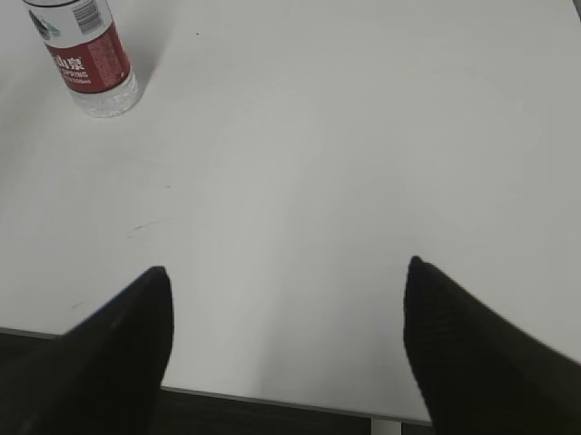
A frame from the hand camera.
Between the red-labelled bottle at column 86, row 54 and the white table at column 344, row 144, what's the distance (mm)? Answer in JSON. Answer: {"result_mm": 239}
Looking at this photo, is point column 372, row 297 or the white table at column 344, row 144 farther from where the picture was taken? Answer in JSON. Answer: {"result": "white table at column 344, row 144"}
Point column 166, row 395 to point column 325, row 260, how far (mm)? Answer in JSON. Answer: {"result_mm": 152}
I wonder if point column 166, row 395 is further away from the camera than point column 200, row 213. Answer in JSON. Answer: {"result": false}
depth from camera for the red-labelled bottle at column 86, row 54
Measure in mm. Answer in JSON. Answer: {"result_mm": 379}
What's the distance from my viewpoint to point column 325, row 260 (mm)? Answer in JSON. Answer: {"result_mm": 360}
Which of point column 301, row 319 and point column 159, row 308 is at the front, depth-wise? Answer in JSON. Answer: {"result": "point column 159, row 308"}
For this image, determine the depth of point column 198, row 341. Measure in mm. Answer in JSON. Answer: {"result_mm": 326}
